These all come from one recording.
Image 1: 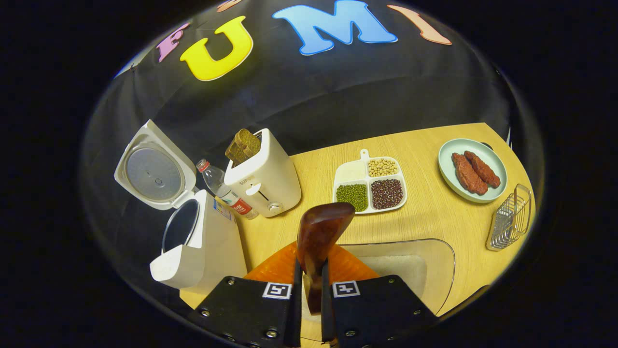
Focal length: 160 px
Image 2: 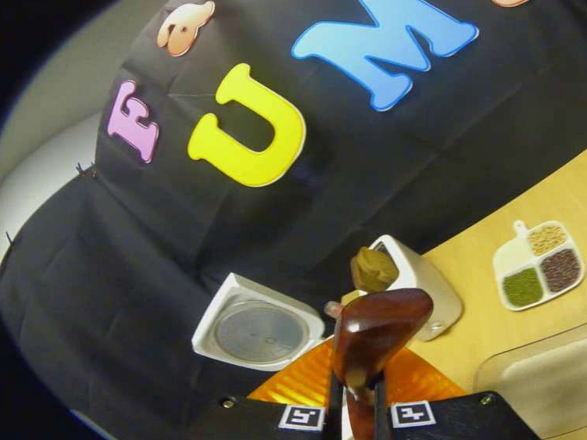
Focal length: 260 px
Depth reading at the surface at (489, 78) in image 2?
~32.2 cm
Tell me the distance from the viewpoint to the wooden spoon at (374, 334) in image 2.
~6.7 cm
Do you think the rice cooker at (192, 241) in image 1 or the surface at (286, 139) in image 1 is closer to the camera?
the rice cooker at (192, 241) in image 1
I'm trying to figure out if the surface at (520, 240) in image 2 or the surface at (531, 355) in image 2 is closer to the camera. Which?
the surface at (531, 355) in image 2
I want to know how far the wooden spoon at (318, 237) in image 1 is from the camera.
~7.7 cm
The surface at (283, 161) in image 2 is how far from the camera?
~59.3 cm
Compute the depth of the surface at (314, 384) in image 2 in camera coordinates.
~8.4 cm
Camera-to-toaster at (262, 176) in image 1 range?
~28.5 cm
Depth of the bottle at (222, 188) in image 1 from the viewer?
~31.7 cm
